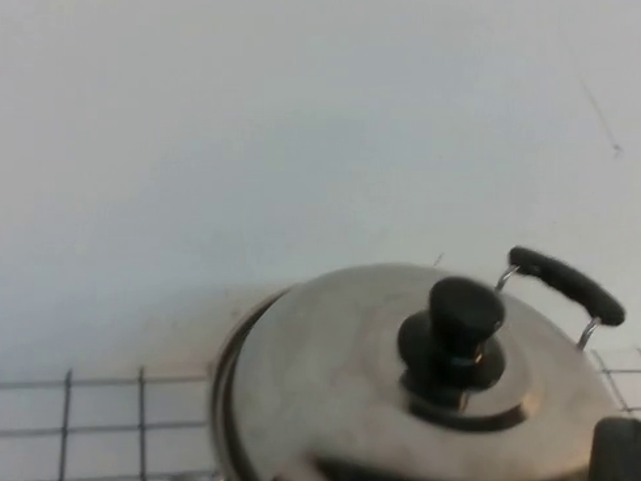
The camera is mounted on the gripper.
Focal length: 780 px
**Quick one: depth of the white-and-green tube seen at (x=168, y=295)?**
I can't answer that: there isn't a white-and-green tube in the photo.

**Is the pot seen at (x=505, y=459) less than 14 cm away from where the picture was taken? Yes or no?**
no

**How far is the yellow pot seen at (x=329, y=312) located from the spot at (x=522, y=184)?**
I can't see the yellow pot here.

